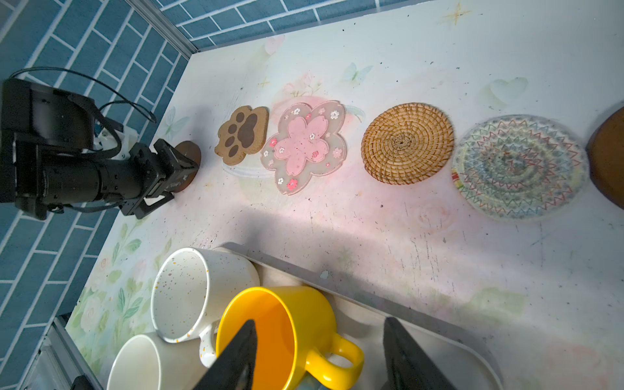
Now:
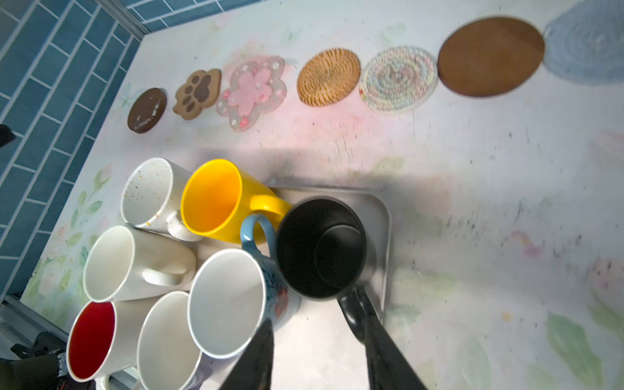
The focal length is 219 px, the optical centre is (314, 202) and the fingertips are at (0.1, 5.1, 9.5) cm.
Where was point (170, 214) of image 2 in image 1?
[204, 328]
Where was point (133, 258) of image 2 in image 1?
[160, 383]
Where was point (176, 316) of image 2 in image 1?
out of view
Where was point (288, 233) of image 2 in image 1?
out of view
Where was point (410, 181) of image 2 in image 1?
[535, 339]
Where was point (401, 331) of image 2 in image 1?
out of view
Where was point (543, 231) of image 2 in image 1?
out of view
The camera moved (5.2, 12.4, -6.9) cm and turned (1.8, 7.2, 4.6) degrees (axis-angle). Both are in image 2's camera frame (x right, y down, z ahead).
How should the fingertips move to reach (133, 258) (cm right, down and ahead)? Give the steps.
In image 1: (160, 383)
Lens distortion: small
With the camera's turn undone = (160, 383) rotated by (-1.8, -7.2, -4.6) degrees = (127, 429)
Shift in y = 429 - 258 = 171 px
Pixels from centre = 429 - 202 = 227 px
Depth = (focal length * move down - pixels from centre * move ahead) / shift = (219 * 12.4 - 227 * (-6.9)) / 171 = (2715.6 - (-1566.3)) / 171 = 4281.9 / 171 = 25.0 cm
Right of the camera ~ -20.8 cm
Down from the camera ~ 6.1 cm
Offset = (right, down, depth) - fingertips = (-20.8, 6.1, 25.0) - (0.1, 5.1, 9.5) = (-20.9, 1.0, 15.5) cm
Between the fingers? no
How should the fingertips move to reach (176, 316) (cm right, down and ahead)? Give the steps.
In image 1: out of view, so can't triangulate
Depth ~ 24.6 cm
Right of the camera ~ -15.5 cm
Down from the camera ~ 12.0 cm
Offset = (right, down, depth) - fingertips = (-15.5, 12.0, 24.6) - (0.1, 5.1, 9.5) = (-15.6, 6.9, 15.1) cm
Between the fingers? no
